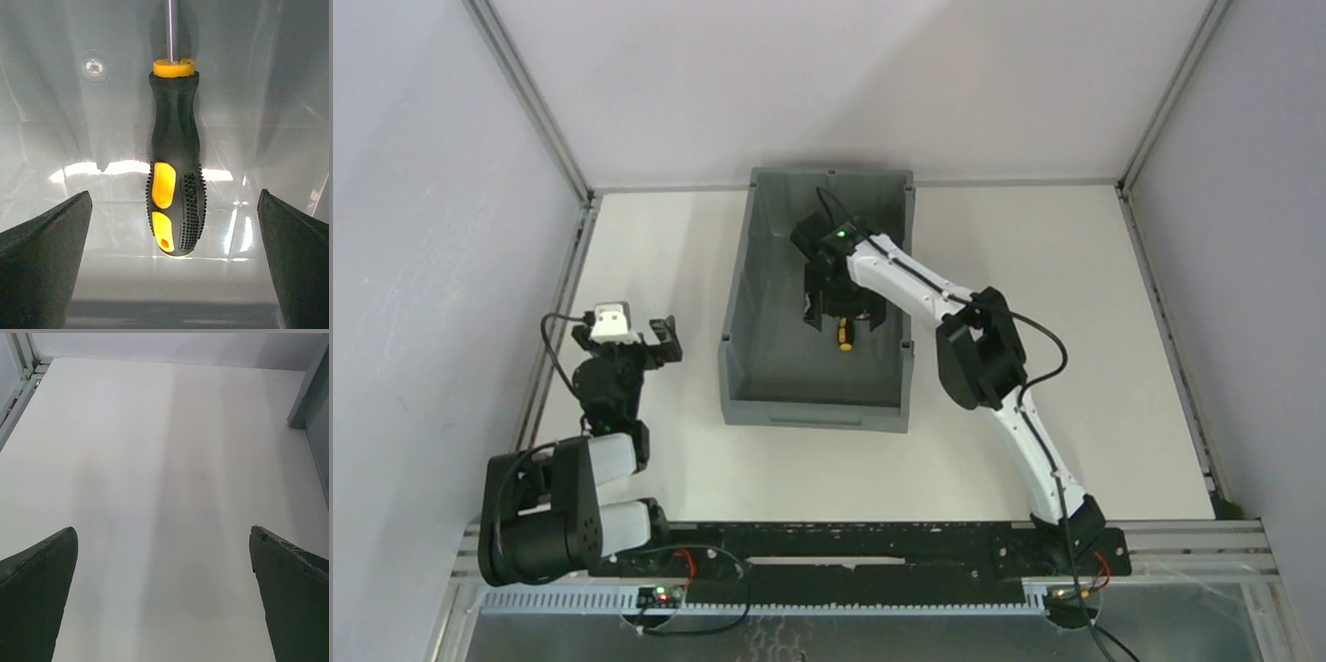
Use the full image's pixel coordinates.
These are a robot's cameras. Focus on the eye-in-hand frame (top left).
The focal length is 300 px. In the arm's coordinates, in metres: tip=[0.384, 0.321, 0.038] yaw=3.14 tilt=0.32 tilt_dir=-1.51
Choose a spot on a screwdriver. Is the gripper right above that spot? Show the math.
Screwdriver: at (174, 177)
Spot straight below the gripper: (174, 198)
Offset right in the image ~ 0.000 m
Offset up in the image ~ 0.019 m
Image right, in the arm's axes = (cos(yaw), sin(yaw)) = (cos(3.14), sin(3.14)) = (-1.000, 0.002)
Image up, in the arm's axes = (-sin(yaw), cos(yaw)) = (-0.002, -1.000)
Move = offset right * image right + offset up * image up = 0.000 * (-1.000, 0.002) + 0.019 * (-0.002, -1.000) = (0.000, -0.019) m
New position = tip + move = (0.384, 0.321) + (0.000, -0.019) = (0.384, 0.302) m
Distance to move = sqrt(0.000**2 + (-0.019)**2) = 0.019 m
Lined up (within 0.02 m)? 0.019 < 0.02, so yes
